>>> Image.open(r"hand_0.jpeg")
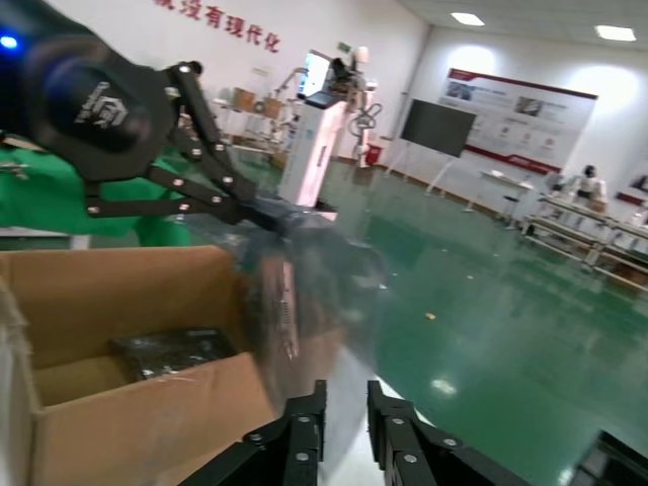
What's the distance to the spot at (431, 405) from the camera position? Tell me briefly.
Roughly 1.89m from the viewpoint.

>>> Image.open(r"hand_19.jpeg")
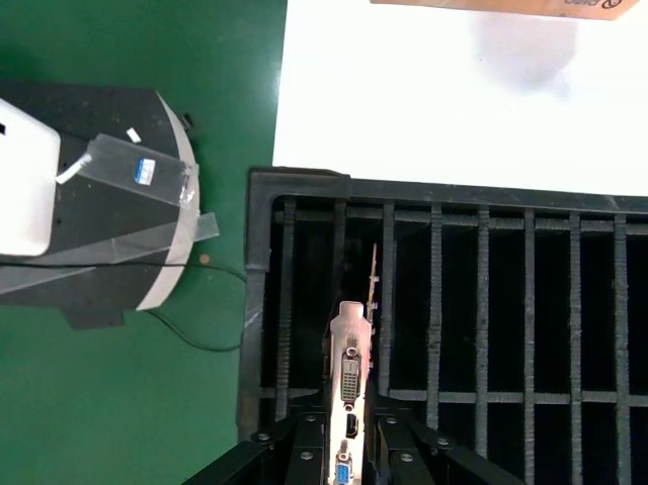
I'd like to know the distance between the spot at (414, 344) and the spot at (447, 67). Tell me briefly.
Roughly 0.33m.

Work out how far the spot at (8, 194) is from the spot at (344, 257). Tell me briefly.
That's roughly 0.74m.

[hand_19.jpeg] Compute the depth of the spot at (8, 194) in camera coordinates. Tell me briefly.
About 0.73m from the camera.

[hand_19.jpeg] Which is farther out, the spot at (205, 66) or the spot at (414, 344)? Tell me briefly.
Farther: the spot at (205, 66)

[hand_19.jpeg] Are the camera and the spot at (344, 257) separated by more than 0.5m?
no

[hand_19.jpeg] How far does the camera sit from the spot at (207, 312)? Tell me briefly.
1.10m or so.

